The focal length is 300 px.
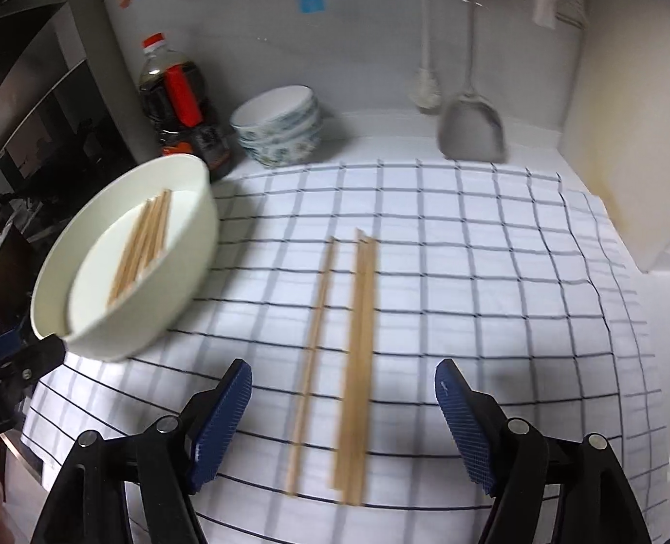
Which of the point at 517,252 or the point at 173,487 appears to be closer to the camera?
the point at 173,487

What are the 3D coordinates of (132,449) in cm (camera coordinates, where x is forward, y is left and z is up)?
(5.8, 5.8, -4.8)

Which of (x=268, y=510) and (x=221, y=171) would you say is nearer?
(x=268, y=510)

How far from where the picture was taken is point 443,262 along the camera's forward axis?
0.884ft

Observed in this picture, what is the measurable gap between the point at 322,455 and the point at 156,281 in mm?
188

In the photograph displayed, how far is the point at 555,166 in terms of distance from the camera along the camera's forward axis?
0.359 m

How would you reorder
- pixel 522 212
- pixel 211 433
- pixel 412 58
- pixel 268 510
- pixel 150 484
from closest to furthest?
pixel 150 484, pixel 211 433, pixel 268 510, pixel 522 212, pixel 412 58

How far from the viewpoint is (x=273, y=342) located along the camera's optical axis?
243mm

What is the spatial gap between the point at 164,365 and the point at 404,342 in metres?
0.219

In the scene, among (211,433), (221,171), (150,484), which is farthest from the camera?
(221,171)

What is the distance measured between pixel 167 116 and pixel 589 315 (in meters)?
0.555

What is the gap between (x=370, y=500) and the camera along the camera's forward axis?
155 mm

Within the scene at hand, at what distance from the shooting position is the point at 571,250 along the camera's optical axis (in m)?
0.251

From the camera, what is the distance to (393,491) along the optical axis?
0.515ft

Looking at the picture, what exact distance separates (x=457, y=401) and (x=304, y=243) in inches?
9.65

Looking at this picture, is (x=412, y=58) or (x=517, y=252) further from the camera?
(x=412, y=58)

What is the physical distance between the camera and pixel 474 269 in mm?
258

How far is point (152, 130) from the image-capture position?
17.23 inches

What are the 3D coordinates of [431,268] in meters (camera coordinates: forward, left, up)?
(0.266, -0.088, 0.004)

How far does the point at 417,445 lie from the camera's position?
0.175 meters

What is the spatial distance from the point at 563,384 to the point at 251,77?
1.770ft

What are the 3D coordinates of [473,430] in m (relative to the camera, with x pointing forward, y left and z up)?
(0.071, -0.040, -0.045)

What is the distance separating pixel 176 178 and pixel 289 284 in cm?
24.9
